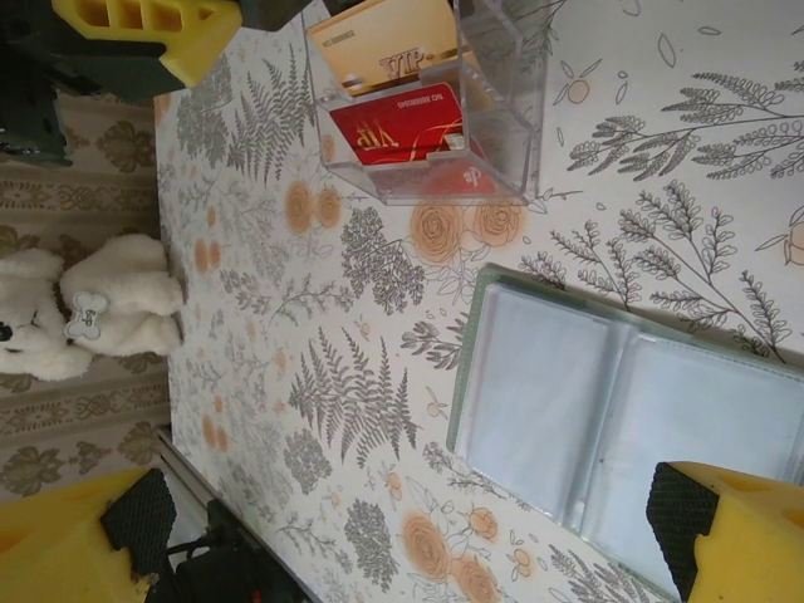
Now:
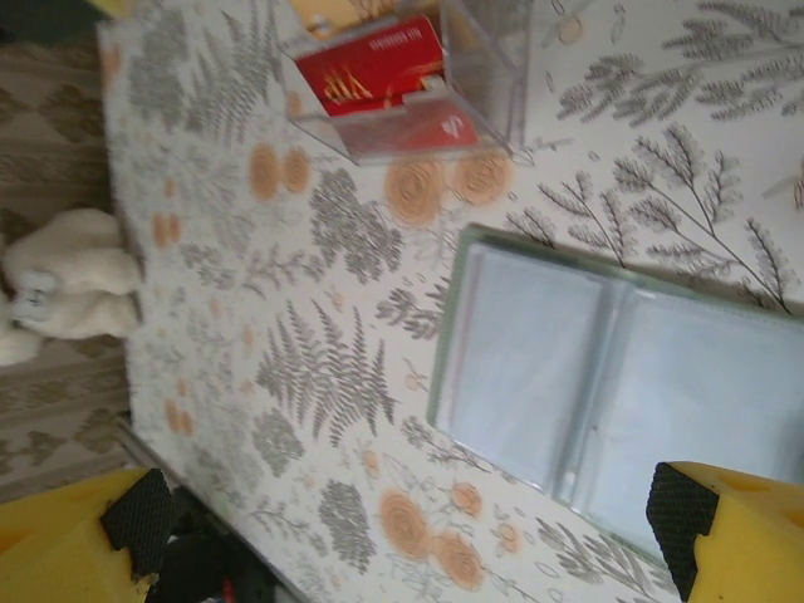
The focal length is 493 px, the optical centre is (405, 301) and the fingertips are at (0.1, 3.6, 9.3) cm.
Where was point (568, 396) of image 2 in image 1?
[577, 429]
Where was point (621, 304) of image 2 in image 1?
[625, 346]
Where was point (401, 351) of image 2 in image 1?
[424, 379]
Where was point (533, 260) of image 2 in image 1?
[544, 301]
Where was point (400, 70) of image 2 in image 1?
[424, 128]
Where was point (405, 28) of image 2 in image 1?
[428, 92]
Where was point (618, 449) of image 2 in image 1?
[624, 481]
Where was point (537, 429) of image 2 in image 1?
[548, 458]
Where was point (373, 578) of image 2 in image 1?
[395, 596]
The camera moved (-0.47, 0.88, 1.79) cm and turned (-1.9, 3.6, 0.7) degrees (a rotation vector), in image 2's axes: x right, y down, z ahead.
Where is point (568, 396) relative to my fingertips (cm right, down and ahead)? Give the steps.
Same point in image 1: (577, 429)
Lens distortion: small
Without the rotation = (577, 429) rotated by (1.9, -3.6, -0.7) degrees = (543, 408)
Disparity in x = 543 - 568 = -25 px
Pixels from centre = 543 - 405 = 138 px
Depth = (focal length * move right - pixels from centre * move ahead) / disparity = (493 * (-0.47) - 138 * 1.79) / (-25) = (-231.71 - 247.02) / (-25) = -478.73 / (-25) = 19.1 cm
Right of the camera = (x - centre x) * depth / focal length = (568 - 405) * 19.1 / 493 = 6.3 cm
Down from the camera = (y - centre y) * depth / focal length = (396 - 301) * 19.1 / 493 = 3.7 cm
From the fingertips = (right, down, depth) - fingertips = (6.3, 3.7, 19.1) - (0.1, 3.6, 9.3) = (6.2, 0.1, 9.8) cm
If I closed now, would that point be between the fingertips? no
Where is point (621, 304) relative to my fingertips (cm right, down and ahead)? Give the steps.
Same point in image 1: (625, 346)
Lens distortion: small
Without the rotation = (625, 346) rotated by (1.9, -3.6, -0.7) degrees = (589, 326)
Disparity in x = 589 - 621 = -32 px
Pixels from centre = 589 - 405 = 184 px
Depth = (focal length * move right - pixels from centre * move ahead) / disparity = (493 * (-0.47) - 184 * 1.79) / (-32) = (-231.71 - 329.36) / (-32) = -561.07 / (-32) = 17.5 cm
Right of the camera = (x - centre x) * depth / focal length = (621 - 405) * 17.5 / 493 = 7.7 cm
Down from the camera = (y - centre y) * depth / focal length = (304 - 301) * 17.5 / 493 = 0.1 cm
From the fingertips = (right, down, depth) - fingertips = (7.7, 0.1, 17.5) - (0.1, 3.6, 9.3) = (7.6, -3.5, 8.2) cm
If I closed now, would that point be between the fingertips? no
